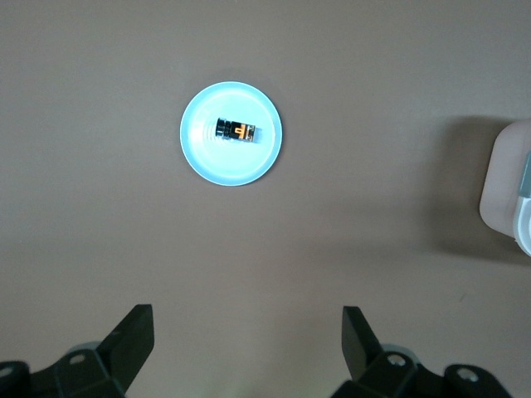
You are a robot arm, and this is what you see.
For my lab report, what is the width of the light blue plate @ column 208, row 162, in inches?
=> 7 in.
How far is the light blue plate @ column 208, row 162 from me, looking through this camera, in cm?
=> 60 cm.
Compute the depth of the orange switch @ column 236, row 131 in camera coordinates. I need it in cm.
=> 55 cm.
